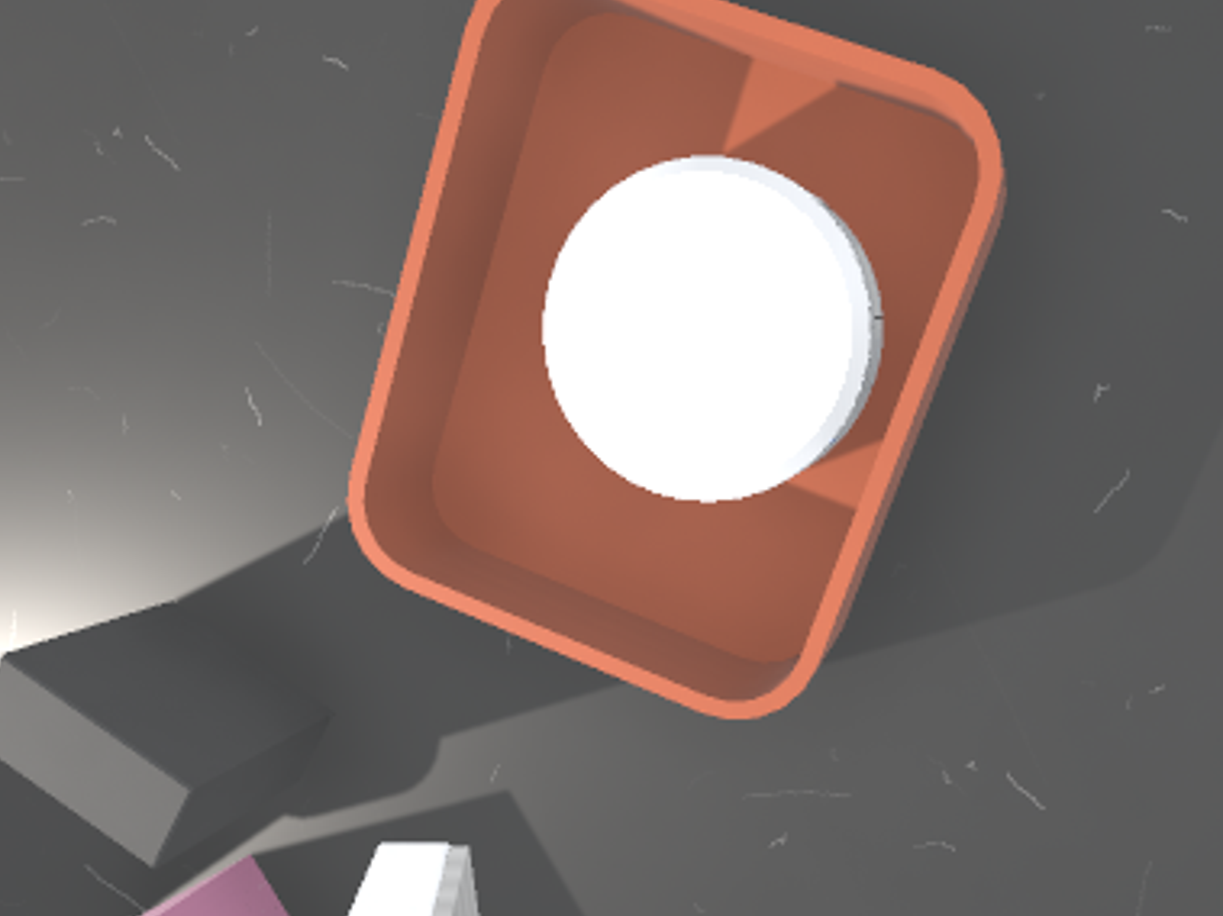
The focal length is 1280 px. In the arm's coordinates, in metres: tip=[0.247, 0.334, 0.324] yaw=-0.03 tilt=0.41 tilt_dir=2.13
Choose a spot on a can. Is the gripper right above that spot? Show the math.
Can: at (711, 327)
Spot straight below the gripper: (974, 531)
Error right in the picture ≈ -0.064 m
Error up in the picture ≈ 0.055 m
Picture right, in the arm's axes = (cos(yaw), sin(yaw)) = (cos(-0.03), sin(-0.03)) = (1.000, -0.030)
Picture up, in the arm's axes = (-sin(yaw), cos(yaw)) = (0.030, 1.000)
Move = error right · picture right + error up · picture up = -0.064 · (1.000, -0.030) + 0.055 · (0.030, 1.000) = (-0.062, 0.057) m
Goal = tip + move = (0.247, 0.334) + (-0.062, 0.057) = (0.185, 0.391) m
Length of the move = √((-0.062)² + 0.057²) = 0.084 m
Lined up (within 0.02 m)? 0.084 ≥ 0.02, so no
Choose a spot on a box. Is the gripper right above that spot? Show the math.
Box: at (150, 727)
Spot straight below the gripper: (974, 531)
Error right in the picture ≈ -0.220 m
Error up in the picture ≈ -0.051 m
Picture right, in the arm's axes = (cos(yaw), sin(yaw)) = (cos(-0.03), sin(-0.03)) = (1.000, -0.030)
Picture up, in the arm's axes = (-sin(yaw), cos(yaw)) = (0.030, 1.000)
Move = error right · picture right + error up · picture up = -0.220 · (1.000, -0.030) + (-0.051) · (0.030, 1.000) = (-0.222, -0.044) m
Goal = tip + move = (0.247, 0.334) + (-0.222, -0.044) = (0.025, 0.290) m
Length of the move = √((-0.222)² + (-0.044)²) = 0.226 m
Lined up (within 0.02 m)? 0.226 ≥ 0.02, so no
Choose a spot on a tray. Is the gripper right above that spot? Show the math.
Tray: at (469, 327)
Spot straight below the gripper: (974, 531)
Error right in the picture ≈ -0.144 m
Error up in the picture ≈ 0.057 m
Picture right, in the arm's axes = (cos(yaw), sin(yaw)) = (cos(-0.03), sin(-0.03)) = (1.000, -0.030)
Picture up, in the arm's axes = (-sin(yaw), cos(yaw)) = (0.030, 1.000)
Move = error right · picture right + error up · picture up = -0.144 · (1.000, -0.030) + 0.057 · (0.030, 1.000) = (-0.142, 0.061) m
Goal = tip + move = (0.247, 0.334) + (-0.142, 0.061) = (0.105, 0.395) m
Length of the move = √((-0.142)² + 0.061²) = 0.155 m
Lined up (within 0.02 m)? 0.155 ≥ 0.02, so no
